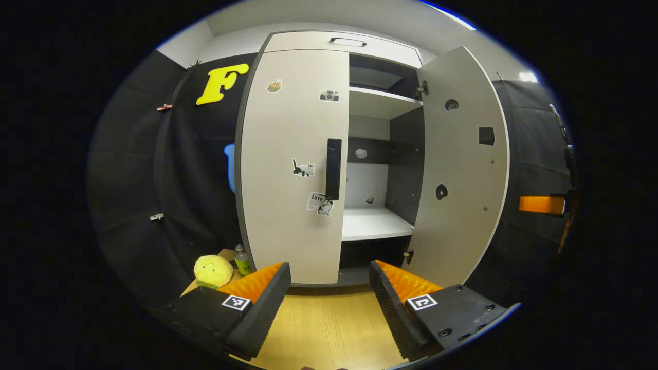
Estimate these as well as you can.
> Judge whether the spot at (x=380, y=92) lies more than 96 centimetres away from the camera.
nope
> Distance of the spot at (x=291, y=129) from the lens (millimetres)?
345 millimetres
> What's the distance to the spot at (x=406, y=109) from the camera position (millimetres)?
459 millimetres
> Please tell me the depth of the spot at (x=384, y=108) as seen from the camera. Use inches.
19.4 inches
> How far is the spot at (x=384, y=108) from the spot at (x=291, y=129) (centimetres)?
35.6 centimetres
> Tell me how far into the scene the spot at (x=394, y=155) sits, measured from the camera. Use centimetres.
62.6 centimetres
